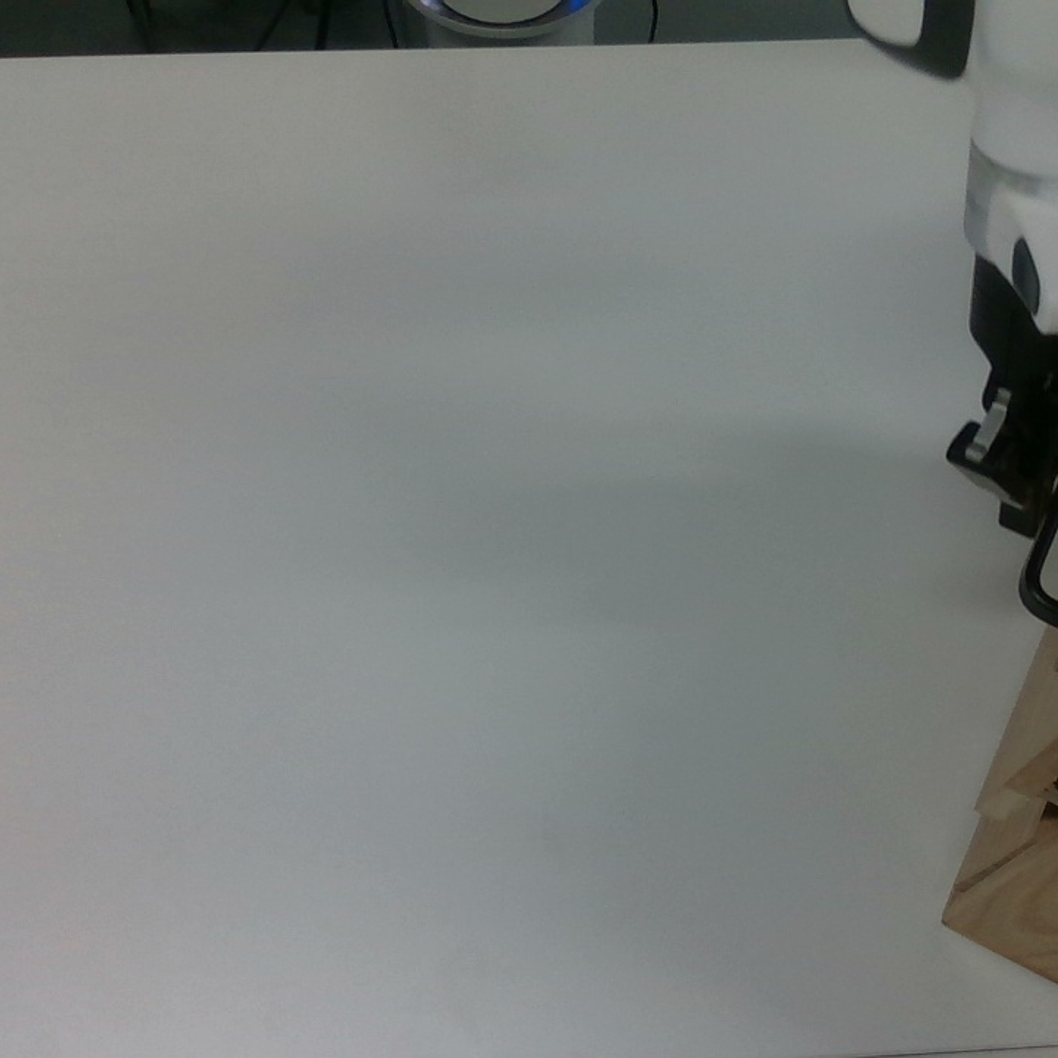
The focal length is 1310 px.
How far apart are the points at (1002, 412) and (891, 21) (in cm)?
18.6
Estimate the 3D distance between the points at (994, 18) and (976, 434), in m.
0.194
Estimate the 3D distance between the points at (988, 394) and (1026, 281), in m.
0.092
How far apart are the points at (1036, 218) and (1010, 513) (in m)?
0.207
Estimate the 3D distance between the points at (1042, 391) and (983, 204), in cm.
10.5
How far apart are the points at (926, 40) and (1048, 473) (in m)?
0.235
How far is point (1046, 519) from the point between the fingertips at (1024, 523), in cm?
1.3
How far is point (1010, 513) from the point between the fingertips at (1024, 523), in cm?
2.0
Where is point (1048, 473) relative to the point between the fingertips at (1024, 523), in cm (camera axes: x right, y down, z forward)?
-0.1, -2.6, -4.1
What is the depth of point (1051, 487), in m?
0.689
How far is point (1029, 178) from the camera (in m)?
0.537
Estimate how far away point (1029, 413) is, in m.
0.625
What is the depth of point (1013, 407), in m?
0.617
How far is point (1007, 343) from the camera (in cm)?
60.2
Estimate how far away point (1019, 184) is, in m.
0.542
